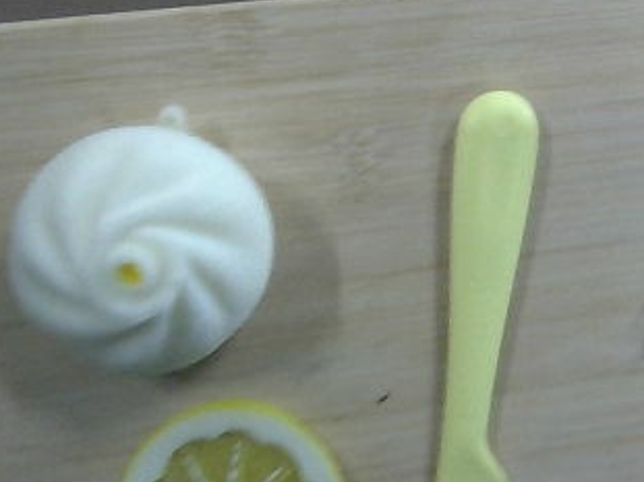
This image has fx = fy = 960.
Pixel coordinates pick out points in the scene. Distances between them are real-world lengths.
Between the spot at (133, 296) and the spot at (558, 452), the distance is 12.7cm.
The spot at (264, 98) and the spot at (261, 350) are 6.6cm apart.
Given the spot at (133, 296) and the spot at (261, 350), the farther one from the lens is the spot at (261, 350).
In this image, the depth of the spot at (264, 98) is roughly 24.8cm.
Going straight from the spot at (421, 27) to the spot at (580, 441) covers 12.3cm.
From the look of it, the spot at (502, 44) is 24.9cm from the camera.
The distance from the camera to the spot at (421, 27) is 24.7cm.
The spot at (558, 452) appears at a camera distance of 26.9cm.
